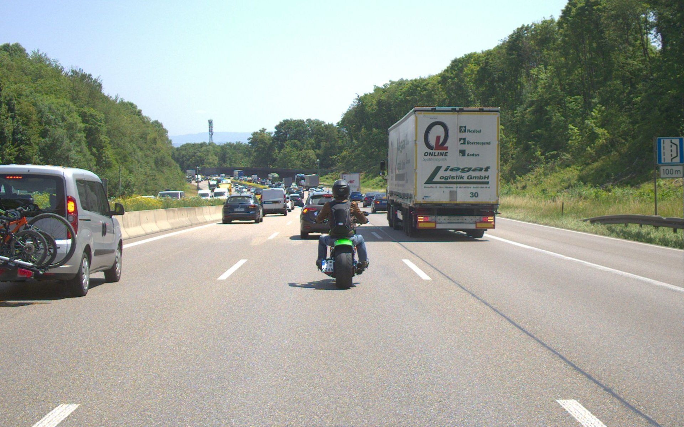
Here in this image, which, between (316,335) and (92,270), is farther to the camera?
(92,270)

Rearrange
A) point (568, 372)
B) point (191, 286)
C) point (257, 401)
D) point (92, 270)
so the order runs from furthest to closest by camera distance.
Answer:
point (191, 286) → point (92, 270) → point (568, 372) → point (257, 401)

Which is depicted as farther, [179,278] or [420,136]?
[420,136]

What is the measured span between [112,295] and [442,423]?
10.1 metres

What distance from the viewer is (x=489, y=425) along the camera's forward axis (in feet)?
25.8

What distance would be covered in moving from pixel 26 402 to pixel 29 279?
6.88m

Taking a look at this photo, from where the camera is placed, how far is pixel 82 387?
9.25 meters

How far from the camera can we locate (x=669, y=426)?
25.8 feet

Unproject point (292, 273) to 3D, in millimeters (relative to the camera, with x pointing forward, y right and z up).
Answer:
(21445, -827, -1128)

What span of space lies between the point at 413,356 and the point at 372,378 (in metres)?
1.36

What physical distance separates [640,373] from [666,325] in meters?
3.69

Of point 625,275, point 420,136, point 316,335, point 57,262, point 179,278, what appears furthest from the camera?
point 420,136

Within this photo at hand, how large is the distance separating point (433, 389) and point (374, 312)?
578 cm

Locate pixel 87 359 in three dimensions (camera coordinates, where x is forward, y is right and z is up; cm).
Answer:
(1082, -224, -133)

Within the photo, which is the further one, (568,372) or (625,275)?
(625,275)

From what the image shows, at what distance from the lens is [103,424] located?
7749 millimetres

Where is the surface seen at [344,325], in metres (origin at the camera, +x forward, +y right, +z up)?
(13.52, 0.05, -1.28)

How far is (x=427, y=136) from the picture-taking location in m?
35.5

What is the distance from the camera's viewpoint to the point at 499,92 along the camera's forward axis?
35.7 meters

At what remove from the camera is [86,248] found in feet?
55.0

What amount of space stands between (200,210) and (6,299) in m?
39.8

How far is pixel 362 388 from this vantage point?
367 inches

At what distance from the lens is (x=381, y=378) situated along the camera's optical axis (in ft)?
32.1
